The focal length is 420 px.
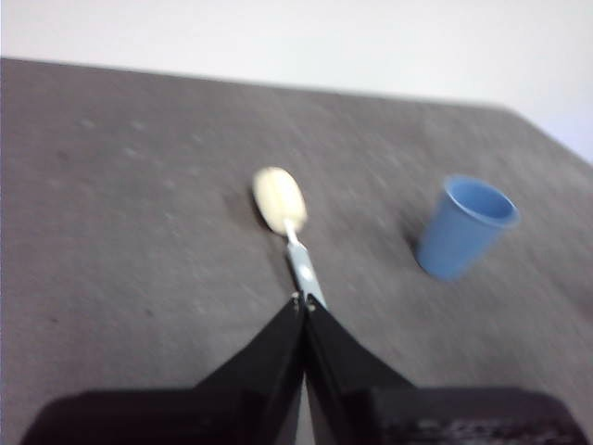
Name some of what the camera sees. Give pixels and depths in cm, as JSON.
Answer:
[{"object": "brush handle", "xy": [303, 264], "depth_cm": 43.8}, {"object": "cup", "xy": [463, 227], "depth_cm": 45.2}]

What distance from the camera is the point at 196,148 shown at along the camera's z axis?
0.587 m

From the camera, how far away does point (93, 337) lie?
0.340m

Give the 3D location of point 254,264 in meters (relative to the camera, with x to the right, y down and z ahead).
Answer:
(-0.053, 0.045, 0.449)

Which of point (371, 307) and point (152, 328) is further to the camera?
point (371, 307)

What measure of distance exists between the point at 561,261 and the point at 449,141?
328mm

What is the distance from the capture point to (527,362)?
0.447 meters

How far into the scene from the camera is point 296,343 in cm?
10.7

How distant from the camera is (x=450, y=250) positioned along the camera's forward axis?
0.481 meters

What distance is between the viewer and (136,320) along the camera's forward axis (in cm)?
36.2

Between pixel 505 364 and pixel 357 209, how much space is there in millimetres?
258

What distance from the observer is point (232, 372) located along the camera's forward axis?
85mm

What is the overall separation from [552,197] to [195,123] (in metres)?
0.642

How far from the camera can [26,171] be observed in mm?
465

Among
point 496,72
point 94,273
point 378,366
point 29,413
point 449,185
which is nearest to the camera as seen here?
point 378,366

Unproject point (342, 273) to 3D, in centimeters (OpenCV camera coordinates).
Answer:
(4.4, 5.7, 47.6)

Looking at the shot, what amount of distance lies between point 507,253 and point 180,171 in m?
0.460

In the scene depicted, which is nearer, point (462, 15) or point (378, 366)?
point (378, 366)
